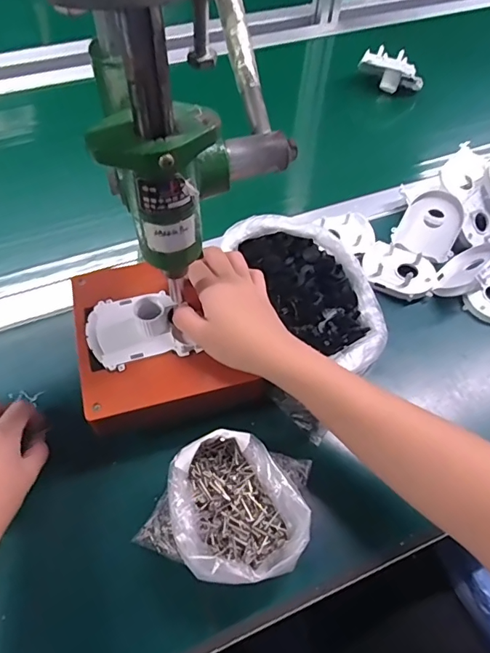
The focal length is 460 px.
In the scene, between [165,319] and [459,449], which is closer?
[459,449]

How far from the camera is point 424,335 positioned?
0.500 metres

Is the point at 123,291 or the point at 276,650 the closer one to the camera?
the point at 123,291

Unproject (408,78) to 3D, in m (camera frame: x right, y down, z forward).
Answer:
(0.254, -0.386, 0.712)

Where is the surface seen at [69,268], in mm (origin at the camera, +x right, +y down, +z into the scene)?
(-201, -66, 524)

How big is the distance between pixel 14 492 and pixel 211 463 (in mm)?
155

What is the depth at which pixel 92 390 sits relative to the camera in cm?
38.1

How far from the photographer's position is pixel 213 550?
33.7 cm

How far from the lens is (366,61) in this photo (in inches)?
27.74

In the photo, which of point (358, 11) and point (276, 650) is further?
point (358, 11)

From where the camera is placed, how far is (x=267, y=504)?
36.1cm

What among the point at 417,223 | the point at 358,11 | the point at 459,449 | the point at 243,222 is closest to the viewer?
the point at 459,449

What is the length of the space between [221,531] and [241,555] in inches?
0.88

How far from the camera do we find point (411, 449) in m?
0.341

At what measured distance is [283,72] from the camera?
37.32 inches

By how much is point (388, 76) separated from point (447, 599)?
2.414 feet

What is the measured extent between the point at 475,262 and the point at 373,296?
5.02 inches

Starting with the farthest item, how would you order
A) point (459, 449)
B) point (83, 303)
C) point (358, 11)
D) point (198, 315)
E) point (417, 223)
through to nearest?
point (358, 11)
point (417, 223)
point (83, 303)
point (198, 315)
point (459, 449)

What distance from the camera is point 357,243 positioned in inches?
21.59

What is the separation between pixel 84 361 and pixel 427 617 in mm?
500

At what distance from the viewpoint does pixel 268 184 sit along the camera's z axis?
1123 mm

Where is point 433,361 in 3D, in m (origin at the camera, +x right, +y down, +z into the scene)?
(0.199, 0.036, 0.484)

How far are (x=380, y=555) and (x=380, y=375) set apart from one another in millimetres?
170
